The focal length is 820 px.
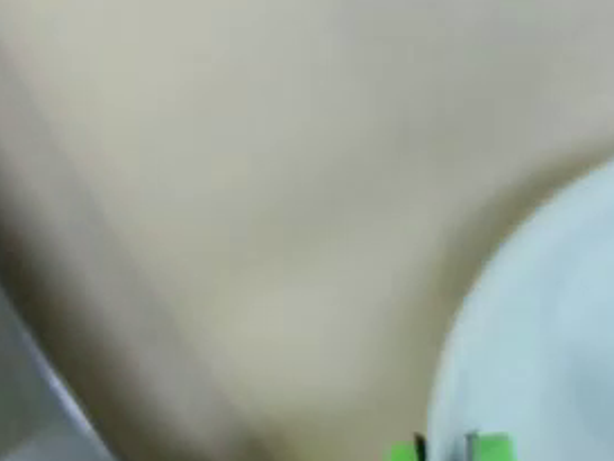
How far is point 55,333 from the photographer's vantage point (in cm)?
19.0

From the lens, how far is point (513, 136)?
0.574 ft

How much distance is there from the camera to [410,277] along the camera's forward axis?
0.596 ft

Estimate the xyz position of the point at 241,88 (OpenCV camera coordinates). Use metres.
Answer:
(-0.015, -0.031, 0.179)

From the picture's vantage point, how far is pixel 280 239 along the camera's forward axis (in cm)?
18.3

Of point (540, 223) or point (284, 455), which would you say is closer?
point (540, 223)

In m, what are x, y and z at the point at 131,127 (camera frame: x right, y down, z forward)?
(-0.040, -0.023, 0.183)

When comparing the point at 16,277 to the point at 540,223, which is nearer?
the point at 540,223

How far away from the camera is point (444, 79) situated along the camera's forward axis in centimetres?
17.4

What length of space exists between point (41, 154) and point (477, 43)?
0.104 metres

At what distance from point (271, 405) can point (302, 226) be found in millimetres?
43

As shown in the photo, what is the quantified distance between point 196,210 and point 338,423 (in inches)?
2.34

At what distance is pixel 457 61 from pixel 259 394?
3.48 inches

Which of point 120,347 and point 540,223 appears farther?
point 120,347

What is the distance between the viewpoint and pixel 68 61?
0.183 metres

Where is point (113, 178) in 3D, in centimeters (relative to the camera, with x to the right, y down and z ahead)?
(-4.5, -1.1, 18.5)

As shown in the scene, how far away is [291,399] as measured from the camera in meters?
0.188

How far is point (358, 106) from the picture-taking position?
17.6 cm

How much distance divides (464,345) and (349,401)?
5.1cm

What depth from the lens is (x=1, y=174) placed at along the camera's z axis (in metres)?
0.187

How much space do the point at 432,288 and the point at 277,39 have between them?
0.066 meters
